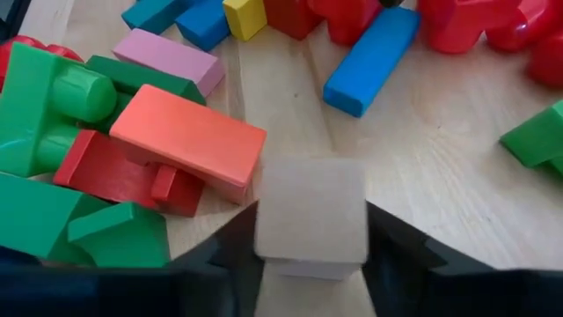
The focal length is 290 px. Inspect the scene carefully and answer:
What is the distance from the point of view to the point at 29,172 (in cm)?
14.4

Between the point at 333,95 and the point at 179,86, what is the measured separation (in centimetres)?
8.5

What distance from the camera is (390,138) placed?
0.504ft

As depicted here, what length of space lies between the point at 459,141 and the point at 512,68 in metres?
0.061

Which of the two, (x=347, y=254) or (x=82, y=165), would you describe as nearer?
(x=347, y=254)

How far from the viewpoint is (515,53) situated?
0.166 meters

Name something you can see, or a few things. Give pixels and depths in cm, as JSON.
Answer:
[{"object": "orange block", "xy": [189, 135], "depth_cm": 12.5}, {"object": "plain wood cube", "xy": [310, 218], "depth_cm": 8.0}]

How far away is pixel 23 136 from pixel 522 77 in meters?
0.267

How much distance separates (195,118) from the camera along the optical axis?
0.421 feet

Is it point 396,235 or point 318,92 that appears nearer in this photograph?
point 396,235

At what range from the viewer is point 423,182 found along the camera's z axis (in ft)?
0.462

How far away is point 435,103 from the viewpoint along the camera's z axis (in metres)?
0.159

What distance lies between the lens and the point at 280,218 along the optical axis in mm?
81

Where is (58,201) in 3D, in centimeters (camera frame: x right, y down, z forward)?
(-10.2, 1.9, 12.9)

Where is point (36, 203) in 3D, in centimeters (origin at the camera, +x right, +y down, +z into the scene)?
(-11.3, 2.0, 13.0)

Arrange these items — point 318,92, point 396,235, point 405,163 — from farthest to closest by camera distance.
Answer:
point 318,92 → point 405,163 → point 396,235

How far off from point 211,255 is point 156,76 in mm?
133

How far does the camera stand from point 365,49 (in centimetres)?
16.4
